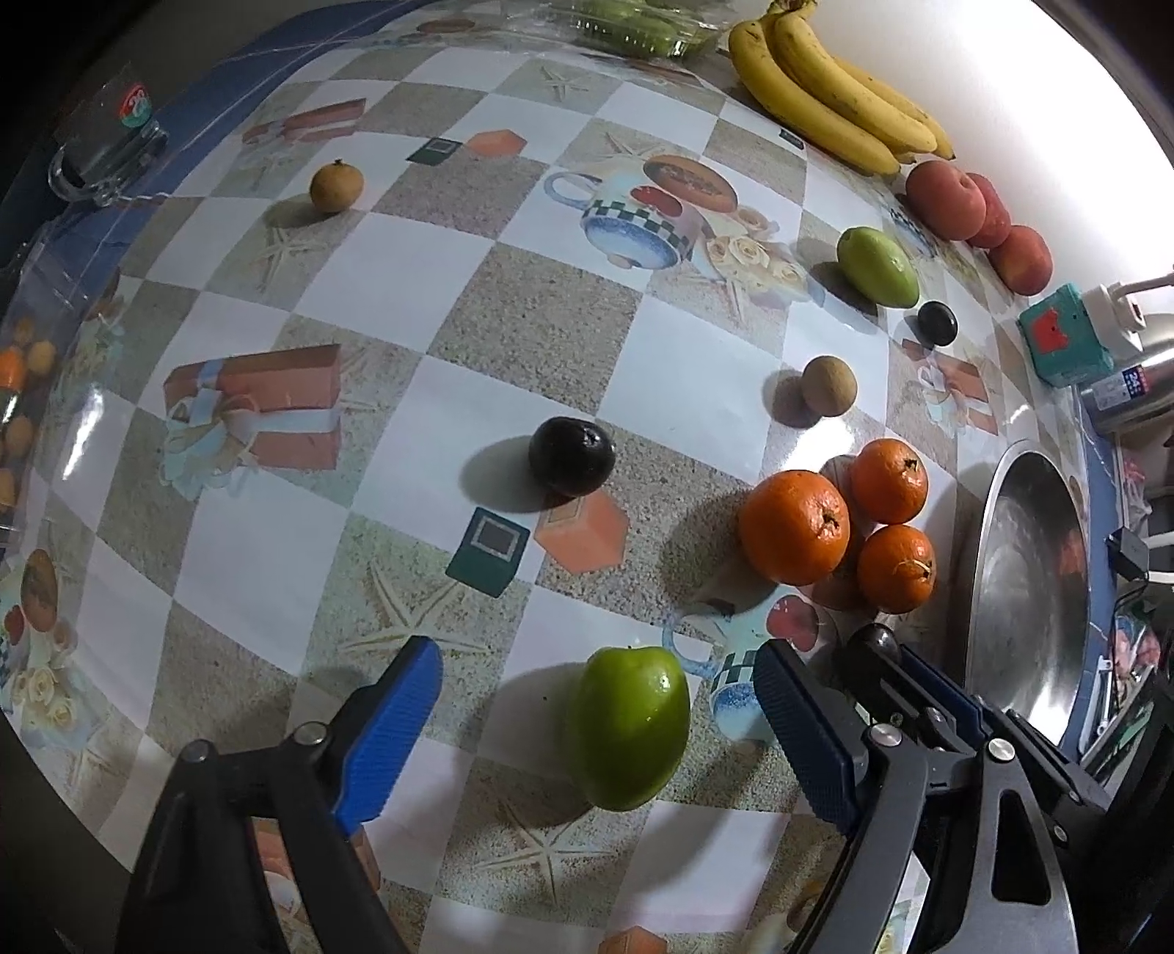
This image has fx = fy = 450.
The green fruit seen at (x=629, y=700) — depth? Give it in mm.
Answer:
Approximately 113mm
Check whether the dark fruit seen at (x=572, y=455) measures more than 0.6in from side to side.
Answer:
Yes
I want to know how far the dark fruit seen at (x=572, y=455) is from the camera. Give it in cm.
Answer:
Approximately 13.4cm
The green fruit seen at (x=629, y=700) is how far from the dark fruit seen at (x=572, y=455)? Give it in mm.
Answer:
Approximately 72mm
